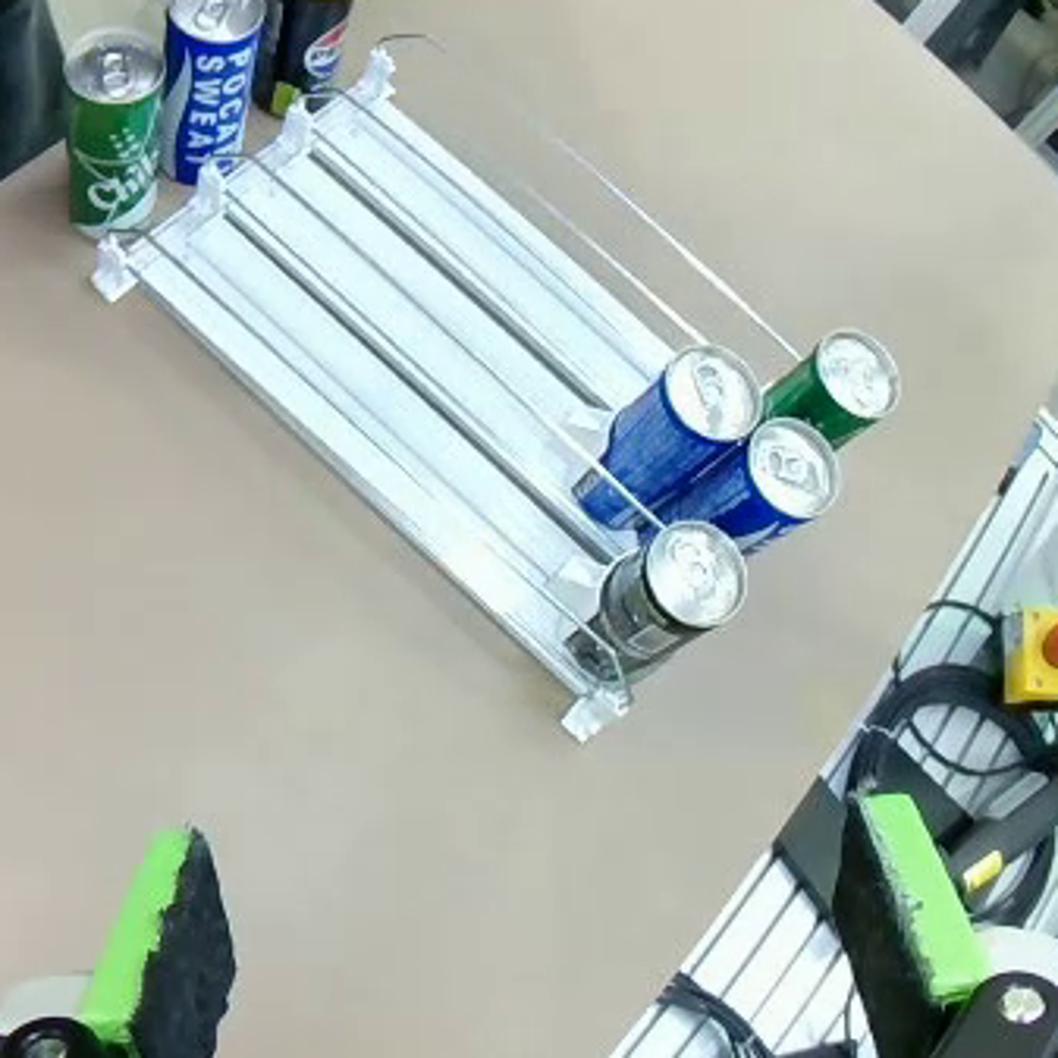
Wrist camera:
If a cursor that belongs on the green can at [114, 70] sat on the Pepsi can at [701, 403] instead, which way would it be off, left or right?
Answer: Right.
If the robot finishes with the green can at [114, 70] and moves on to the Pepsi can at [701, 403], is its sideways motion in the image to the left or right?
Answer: Right.
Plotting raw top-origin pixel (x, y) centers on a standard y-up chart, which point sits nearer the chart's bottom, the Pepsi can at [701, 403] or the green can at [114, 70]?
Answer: The green can.
